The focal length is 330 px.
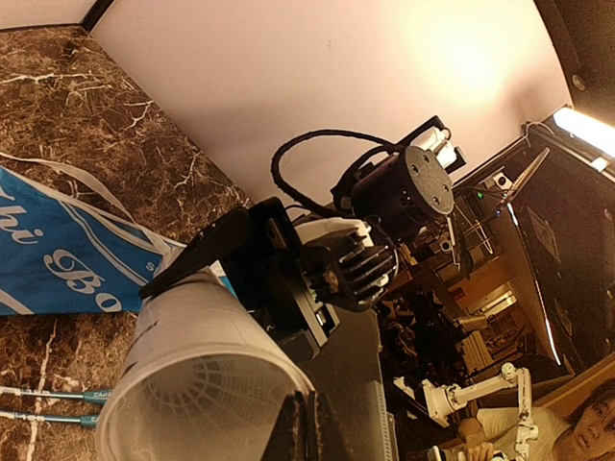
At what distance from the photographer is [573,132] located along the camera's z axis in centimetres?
54.4

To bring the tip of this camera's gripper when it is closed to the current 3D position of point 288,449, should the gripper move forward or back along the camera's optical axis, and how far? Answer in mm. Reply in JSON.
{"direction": "back", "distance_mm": 29}

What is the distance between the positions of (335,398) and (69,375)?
51.5 centimetres

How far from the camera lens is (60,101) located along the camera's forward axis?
0.431m

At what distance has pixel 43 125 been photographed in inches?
15.05

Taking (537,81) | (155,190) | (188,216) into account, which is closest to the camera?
(155,190)

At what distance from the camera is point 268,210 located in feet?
0.701

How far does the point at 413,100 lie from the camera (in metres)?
0.749

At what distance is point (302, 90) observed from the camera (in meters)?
0.754

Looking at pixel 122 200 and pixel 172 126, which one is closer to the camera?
pixel 122 200

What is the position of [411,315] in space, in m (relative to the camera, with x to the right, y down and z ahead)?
(1.288, 0.957, 3.562)

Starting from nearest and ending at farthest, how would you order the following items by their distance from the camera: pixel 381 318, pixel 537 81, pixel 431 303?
pixel 537 81 < pixel 381 318 < pixel 431 303

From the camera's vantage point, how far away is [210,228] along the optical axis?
0.643 feet

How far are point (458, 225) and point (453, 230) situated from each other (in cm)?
6.3

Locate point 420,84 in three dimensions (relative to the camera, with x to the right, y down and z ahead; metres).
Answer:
(0.300, -0.367, 0.726)

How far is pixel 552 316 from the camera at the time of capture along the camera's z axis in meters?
3.749

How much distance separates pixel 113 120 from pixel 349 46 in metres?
0.544

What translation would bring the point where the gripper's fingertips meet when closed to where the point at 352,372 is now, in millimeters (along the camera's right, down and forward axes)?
(125, 283, 648)

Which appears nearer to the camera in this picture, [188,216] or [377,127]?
[188,216]

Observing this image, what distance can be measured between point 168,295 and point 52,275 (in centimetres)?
24.4

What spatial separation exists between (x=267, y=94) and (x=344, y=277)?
28.49 inches

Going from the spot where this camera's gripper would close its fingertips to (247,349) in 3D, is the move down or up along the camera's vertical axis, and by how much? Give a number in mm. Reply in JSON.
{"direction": "up", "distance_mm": 22}

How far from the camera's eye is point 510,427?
0.770 metres

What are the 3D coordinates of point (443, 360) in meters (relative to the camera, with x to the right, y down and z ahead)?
(1.705, 1.522, 3.457)

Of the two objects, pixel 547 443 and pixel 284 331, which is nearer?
pixel 284 331

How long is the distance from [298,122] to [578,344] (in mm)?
4974

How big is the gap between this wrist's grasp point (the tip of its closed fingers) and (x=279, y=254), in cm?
12.3
